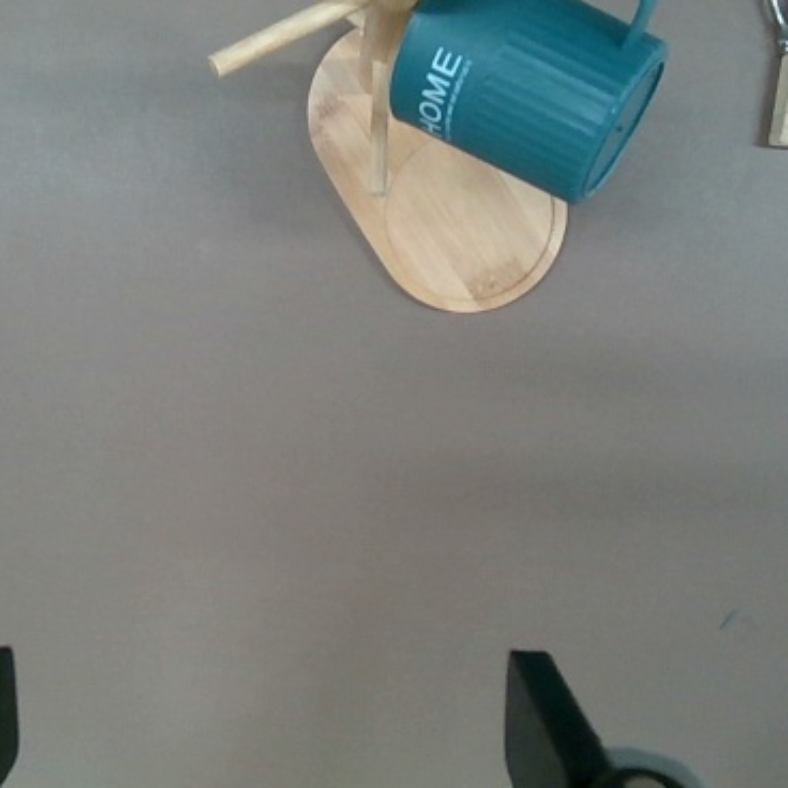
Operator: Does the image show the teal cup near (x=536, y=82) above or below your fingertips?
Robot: above
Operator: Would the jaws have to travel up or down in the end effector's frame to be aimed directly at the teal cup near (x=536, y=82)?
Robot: up
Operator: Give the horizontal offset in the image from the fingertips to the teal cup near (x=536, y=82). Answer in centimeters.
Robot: 10.1 centimeters to the right
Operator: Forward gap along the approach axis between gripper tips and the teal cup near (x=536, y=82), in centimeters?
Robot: about 18.9 centimeters
